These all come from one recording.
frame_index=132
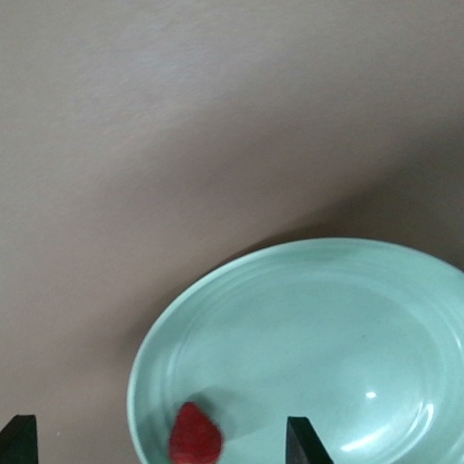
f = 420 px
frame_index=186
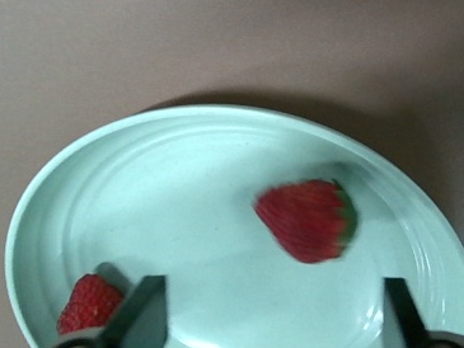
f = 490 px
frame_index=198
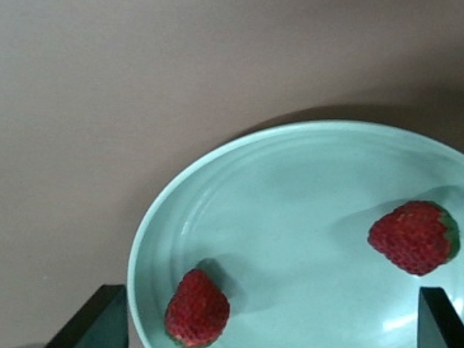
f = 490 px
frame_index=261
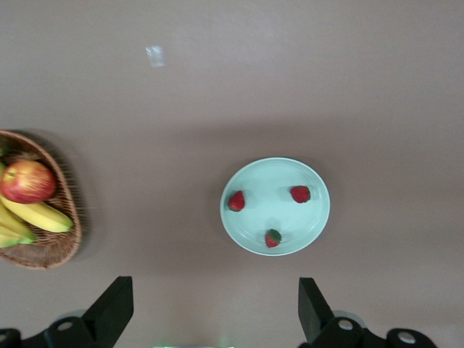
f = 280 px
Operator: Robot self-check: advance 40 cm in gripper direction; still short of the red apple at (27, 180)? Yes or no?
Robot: No.
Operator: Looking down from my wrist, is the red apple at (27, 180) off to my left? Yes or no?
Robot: Yes.
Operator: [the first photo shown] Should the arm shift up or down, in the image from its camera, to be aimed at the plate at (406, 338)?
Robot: Go up.
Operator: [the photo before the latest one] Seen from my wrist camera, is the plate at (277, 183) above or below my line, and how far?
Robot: Looks like 2.2 cm up.
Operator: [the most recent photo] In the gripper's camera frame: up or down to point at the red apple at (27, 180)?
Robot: It's up.
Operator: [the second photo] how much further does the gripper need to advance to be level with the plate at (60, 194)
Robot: I'd say 3.9 cm.
